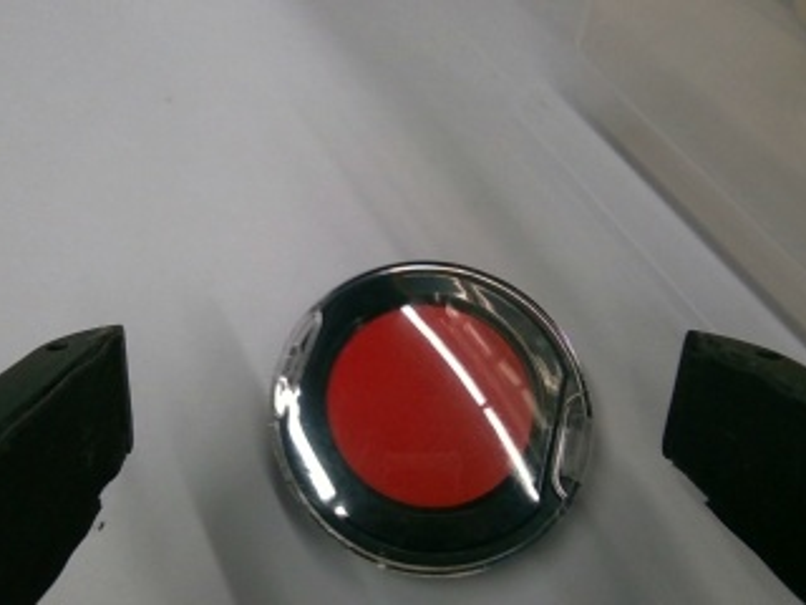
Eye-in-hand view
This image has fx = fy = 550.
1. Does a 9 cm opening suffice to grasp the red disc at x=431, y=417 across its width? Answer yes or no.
Yes.
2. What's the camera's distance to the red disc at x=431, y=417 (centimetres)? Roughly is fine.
11 cm.
